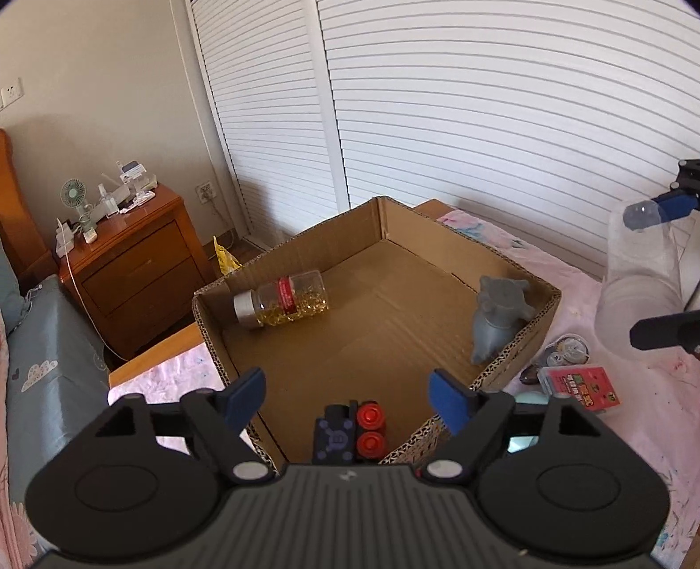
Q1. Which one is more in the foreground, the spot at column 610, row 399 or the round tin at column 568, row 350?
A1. The spot at column 610, row 399.

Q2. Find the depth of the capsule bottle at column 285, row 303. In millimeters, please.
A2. 311 millimeters.

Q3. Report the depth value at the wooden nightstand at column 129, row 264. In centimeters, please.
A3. 86.0 centimeters.

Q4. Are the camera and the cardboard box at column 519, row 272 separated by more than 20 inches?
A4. No.

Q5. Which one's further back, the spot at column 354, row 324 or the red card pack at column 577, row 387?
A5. The spot at column 354, row 324.

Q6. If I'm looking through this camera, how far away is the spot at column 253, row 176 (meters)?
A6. 1.235 meters.

